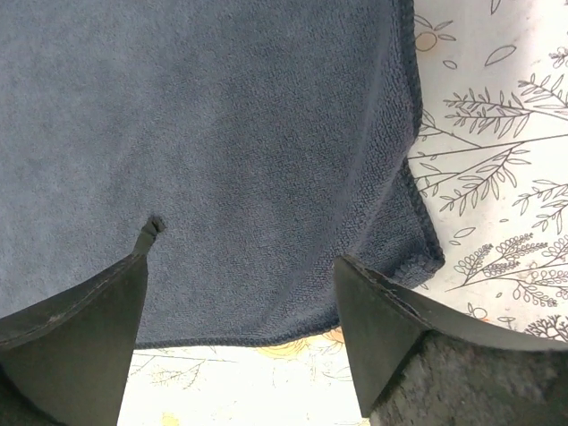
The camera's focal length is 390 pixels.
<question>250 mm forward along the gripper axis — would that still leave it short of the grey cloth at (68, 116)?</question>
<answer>No</answer>
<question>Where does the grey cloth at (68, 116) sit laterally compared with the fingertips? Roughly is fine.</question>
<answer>Left: 114 mm</answer>
